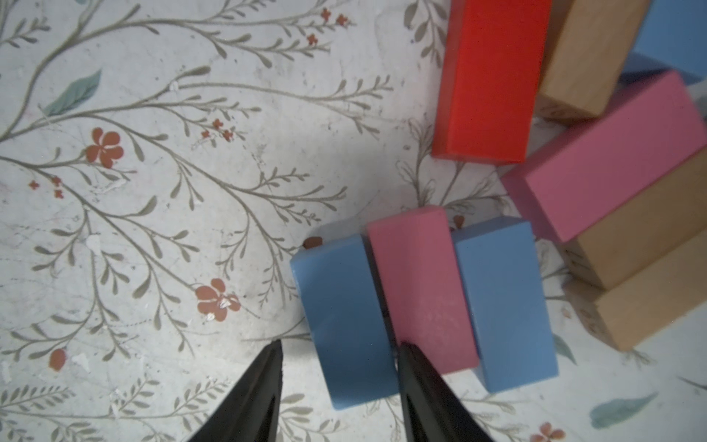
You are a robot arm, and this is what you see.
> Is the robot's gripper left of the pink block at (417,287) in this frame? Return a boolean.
True
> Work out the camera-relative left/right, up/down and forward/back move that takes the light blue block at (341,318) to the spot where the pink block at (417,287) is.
Right: 0.029 meters, up: 0.012 meters, back: 0.002 meters
